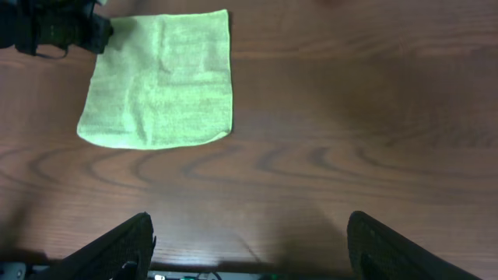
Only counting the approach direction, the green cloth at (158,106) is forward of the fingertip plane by 40.3 cm.
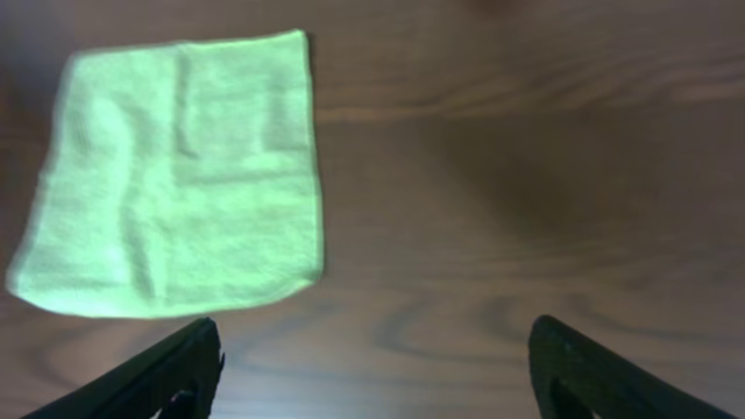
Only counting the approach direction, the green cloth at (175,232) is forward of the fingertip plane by 25.5 cm.
